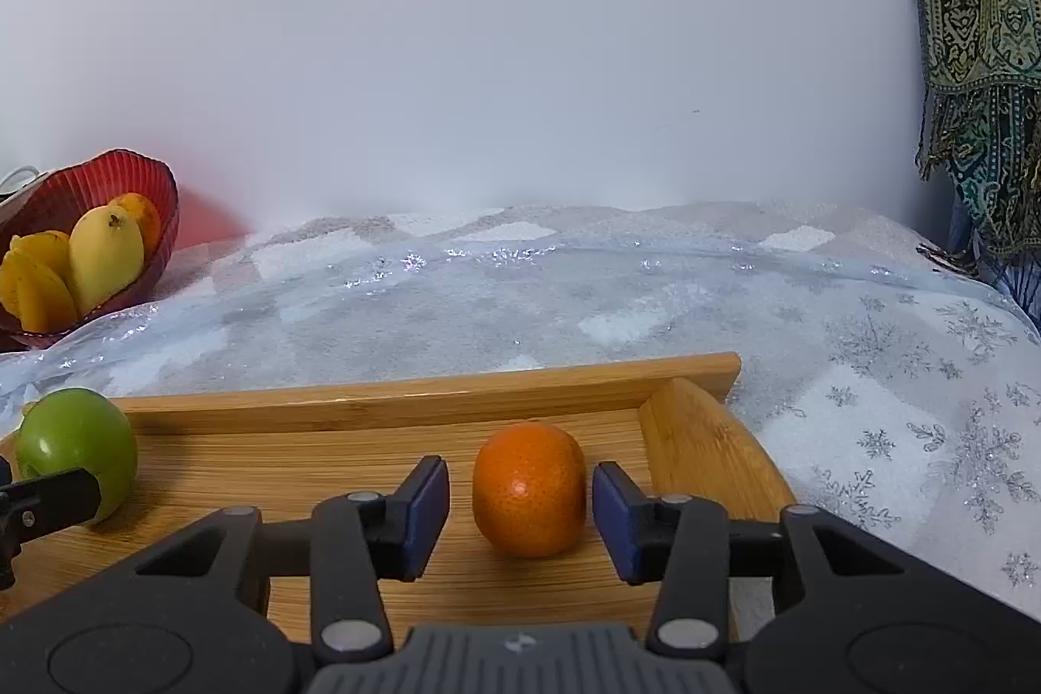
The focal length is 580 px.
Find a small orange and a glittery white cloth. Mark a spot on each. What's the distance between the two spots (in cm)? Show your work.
Small orange: at (530, 467), depth: about 16.2 cm
Glittery white cloth: at (909, 405), depth: about 22.4 cm
Difference in the image plane: about 17.8 cm
Depth difference = 22.4 - 16.2 = 6.2 cm
Total distance = sqrt(difference in the image plane^2 + depth difference^2) = sqrt(17.8^2 + 6.2^2) = 18.8 cm
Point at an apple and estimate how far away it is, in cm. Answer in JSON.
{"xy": [71, 429], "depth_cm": 17.4}
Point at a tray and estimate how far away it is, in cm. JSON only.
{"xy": [278, 450], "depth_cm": 22.7}
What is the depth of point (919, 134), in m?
0.46
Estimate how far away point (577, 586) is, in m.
0.17
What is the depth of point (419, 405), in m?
0.23
